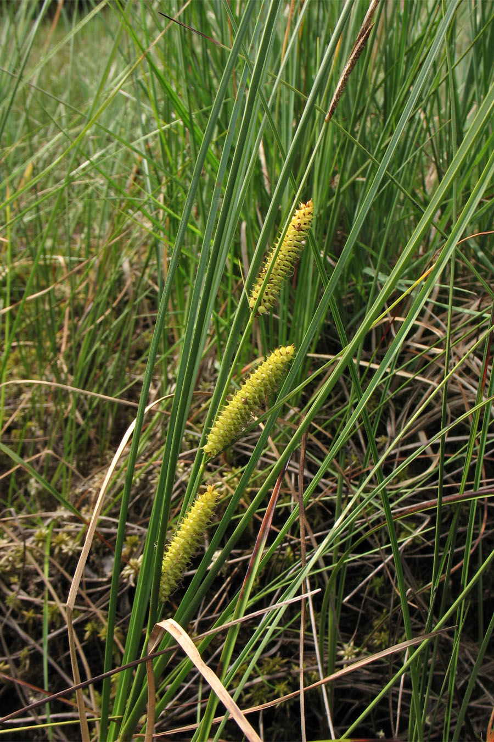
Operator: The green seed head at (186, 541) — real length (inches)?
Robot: about 2 inches
